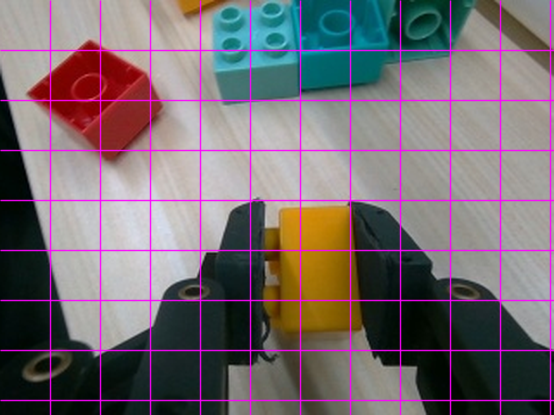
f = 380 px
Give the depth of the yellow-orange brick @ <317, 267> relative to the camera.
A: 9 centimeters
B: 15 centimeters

A

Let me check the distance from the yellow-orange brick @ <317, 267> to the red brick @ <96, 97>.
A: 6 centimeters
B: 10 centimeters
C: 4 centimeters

B

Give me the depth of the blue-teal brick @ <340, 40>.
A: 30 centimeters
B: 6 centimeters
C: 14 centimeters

C

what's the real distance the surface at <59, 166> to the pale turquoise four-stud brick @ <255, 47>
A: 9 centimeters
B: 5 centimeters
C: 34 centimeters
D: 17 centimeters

A

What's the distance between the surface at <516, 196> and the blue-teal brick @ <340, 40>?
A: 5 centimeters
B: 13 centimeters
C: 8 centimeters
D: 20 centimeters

C

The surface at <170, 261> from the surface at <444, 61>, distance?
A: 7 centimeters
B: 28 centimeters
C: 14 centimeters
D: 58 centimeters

C

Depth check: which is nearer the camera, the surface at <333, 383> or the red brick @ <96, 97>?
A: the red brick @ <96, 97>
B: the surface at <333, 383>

B

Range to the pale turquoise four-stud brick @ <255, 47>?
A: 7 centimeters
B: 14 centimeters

B

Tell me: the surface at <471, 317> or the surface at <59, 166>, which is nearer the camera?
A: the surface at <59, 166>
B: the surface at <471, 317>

B

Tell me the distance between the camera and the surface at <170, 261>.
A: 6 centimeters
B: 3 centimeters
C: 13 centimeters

C

